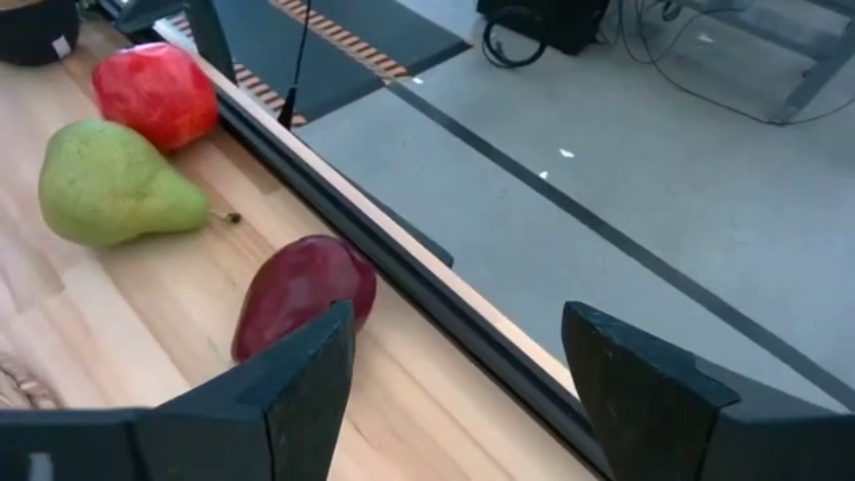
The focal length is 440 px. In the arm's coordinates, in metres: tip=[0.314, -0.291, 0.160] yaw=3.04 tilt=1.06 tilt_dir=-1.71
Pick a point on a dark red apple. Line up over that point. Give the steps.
Dark red apple: pixel (315, 273)
Spot straight below the gripper: (421, 470)
Offset right in the picture ≈ -0.060 m
Offset up in the picture ≈ 0.078 m
Picture right, in the arm's axes = (cos(yaw), sin(yaw)) = (cos(3.04), sin(3.04)) = (-0.995, 0.101)
Picture up, in the arm's axes = (-sin(yaw), cos(yaw)) = (-0.101, -0.995)
Move = offset right × picture right + offset up × picture up = -0.060 × (-0.995, 0.101) + 0.078 × (-0.101, -0.995) = (0.052, -0.084) m
New position = tip + move = (0.314, -0.291) + (0.052, -0.084) = (0.366, -0.375) m
Length of the move = √(0.052² + (-0.084)²) = 0.099 m
Lined up before moving (within 0.02 m)? 0.099 ≥ 0.02, so no
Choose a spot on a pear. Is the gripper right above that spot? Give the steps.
Pear: pixel (116, 195)
Spot straight below the gripper: (421, 470)
Offset right in the picture ≈ -0.189 m
Offset up in the picture ≈ 0.131 m
Picture right, in the arm's axes = (cos(yaw), sin(yaw)) = (cos(3.04), sin(3.04)) = (-0.995, 0.101)
Picture up, in the arm's axes = (-sin(yaw), cos(yaw)) = (-0.101, -0.995)
Move = offset right × picture right + offset up × picture up = -0.189 × (-0.995, 0.101) + 0.131 × (-0.101, -0.995) = (0.175, -0.149) m
New position = tip + move = (0.314, -0.291) + (0.175, -0.149) = (0.489, -0.440) m
Length of the move = √(0.175² + (-0.149)²) = 0.230 m
Lined up (within 0.02 m)? 0.230 ≥ 0.02, so no
